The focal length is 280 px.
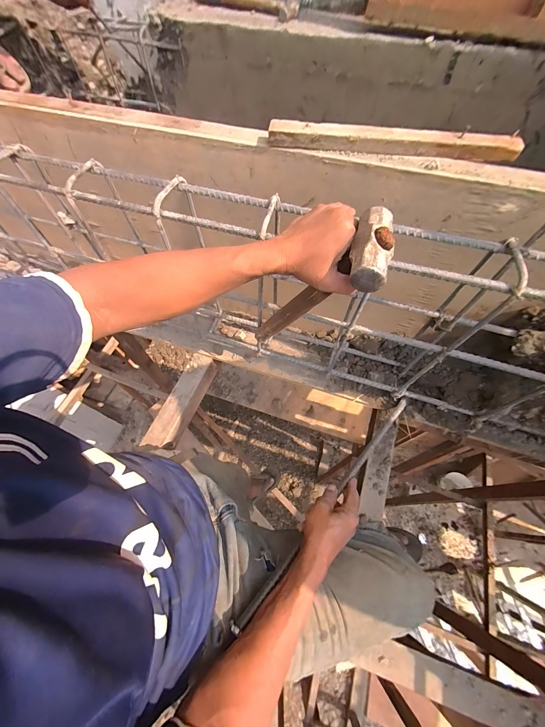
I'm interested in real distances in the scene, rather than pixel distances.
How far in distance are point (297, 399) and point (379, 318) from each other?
1.202m

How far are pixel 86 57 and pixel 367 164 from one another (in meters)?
1.302

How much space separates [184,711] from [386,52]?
122.5 centimetres

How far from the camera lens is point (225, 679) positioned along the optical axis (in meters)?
0.307

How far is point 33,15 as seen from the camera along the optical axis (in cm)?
92.5

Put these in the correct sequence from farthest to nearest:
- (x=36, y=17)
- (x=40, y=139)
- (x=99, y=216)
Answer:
1. (x=36, y=17)
2. (x=99, y=216)
3. (x=40, y=139)

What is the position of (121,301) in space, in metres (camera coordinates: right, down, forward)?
(-0.173, -0.071, 0.318)

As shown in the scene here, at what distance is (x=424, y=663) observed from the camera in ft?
1.472

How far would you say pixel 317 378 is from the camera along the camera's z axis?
0.666 metres

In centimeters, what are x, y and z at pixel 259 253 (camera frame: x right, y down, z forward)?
(-1.6, -13.7, 34.1)

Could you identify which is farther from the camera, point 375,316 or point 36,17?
point 36,17

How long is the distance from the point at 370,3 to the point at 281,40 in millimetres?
216

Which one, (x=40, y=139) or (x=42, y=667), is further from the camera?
(x=40, y=139)

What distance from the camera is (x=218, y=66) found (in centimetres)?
80.8

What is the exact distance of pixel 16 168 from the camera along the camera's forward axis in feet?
1.677

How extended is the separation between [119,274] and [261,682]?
47.3cm

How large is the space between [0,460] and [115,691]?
0.559 feet

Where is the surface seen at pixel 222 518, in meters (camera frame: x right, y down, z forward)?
(-0.082, 0.257, 0.457)

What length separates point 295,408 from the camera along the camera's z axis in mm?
1775

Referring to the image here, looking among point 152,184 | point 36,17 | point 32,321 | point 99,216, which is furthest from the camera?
point 36,17

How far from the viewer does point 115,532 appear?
263mm

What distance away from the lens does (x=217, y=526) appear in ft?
1.500
